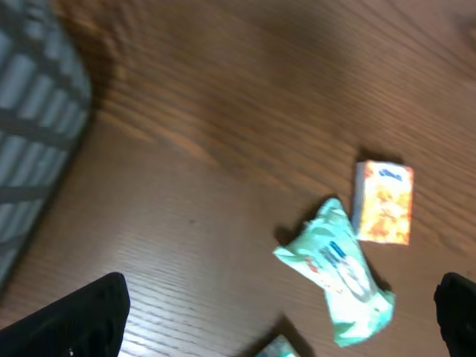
Give the sideways, vertical and forward/back distances from the fingertips to the grey basket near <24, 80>. Use centimetres. Number only. Count right and up and forward as positive. -> (-11.3, 4.9, 7.6)
how much left or right till im lined up with the green packet near <323, 256>
Use centimetres. Number only. Use signs: + is right. -> 3.8
how much further forward from the jaw tips to the green packet near <323, 256>
Use centimetres. Number only. -> 14.7
